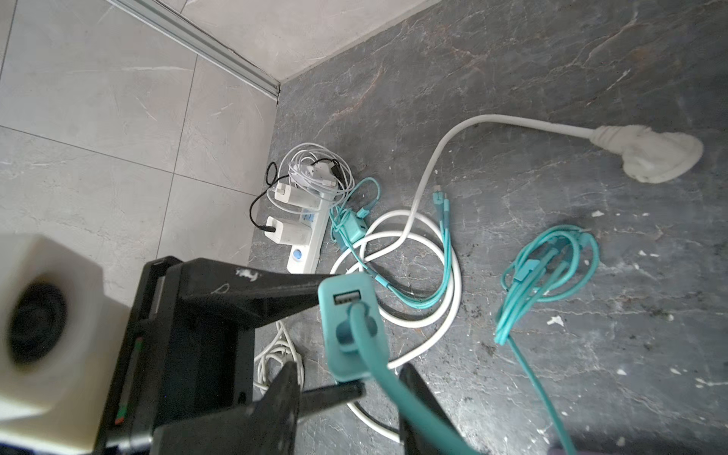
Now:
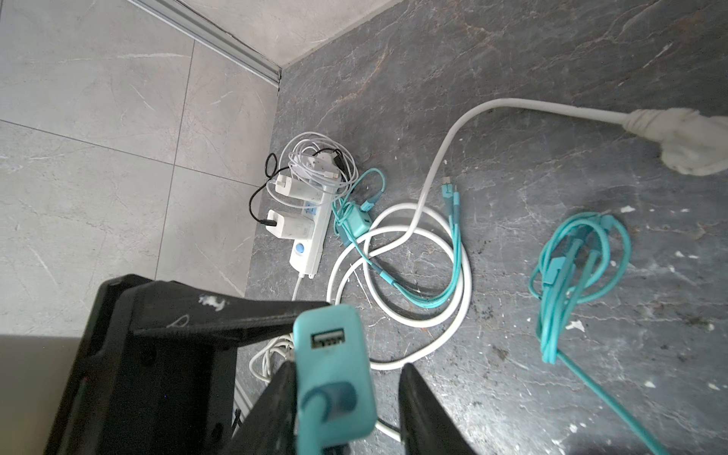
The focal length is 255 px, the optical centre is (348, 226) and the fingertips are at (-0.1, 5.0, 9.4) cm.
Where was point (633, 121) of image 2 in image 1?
[598, 136]
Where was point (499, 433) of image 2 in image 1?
[488, 426]
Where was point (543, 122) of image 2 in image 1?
[523, 136]
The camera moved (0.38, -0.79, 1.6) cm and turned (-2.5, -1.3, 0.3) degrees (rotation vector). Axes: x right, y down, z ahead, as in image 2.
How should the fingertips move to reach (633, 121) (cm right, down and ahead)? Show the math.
In image 1: (598, 136)
Lens distortion: small
Without the rotation = (598, 136) rotated by (2.5, 1.3, -0.3) degrees = (614, 120)
Shift in x = 614 - 633 = -19 px
Pixels from centre = 614 - 348 = 266 px
Depth = (focal length * move right - pixels from centre * move ahead) / shift = (255 * 0.38 - 266 * 1.6) / (-19) = (96.9 - 425.6) / (-19) = -328.7 / (-19) = 17.3 cm
Right of the camera: about 19.4 cm
Down from the camera: about -6.7 cm
Offset = (right, down, depth) - fingertips = (19.4, -6.7, 17.3) - (-0.1, 5.0, 9.4) = (19.5, -11.7, 7.9) cm
Between the fingers? no
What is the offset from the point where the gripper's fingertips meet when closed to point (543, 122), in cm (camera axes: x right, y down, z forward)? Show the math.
In image 1: (523, 136)
Lens distortion: small
Without the rotation = (523, 136) rotated by (2.5, 1.3, -0.3) degrees = (534, 121)
Shift in x = 534 - 543 = -9 px, too small to triangulate
Depth: about 23.1 cm
Right of the camera: about 17.7 cm
Down from the camera: about -8.9 cm
Offset = (right, down, depth) - fingertips = (17.7, -8.9, 23.1) - (-0.1, 5.0, 9.4) = (17.8, -13.9, 13.7) cm
Between the fingers? no
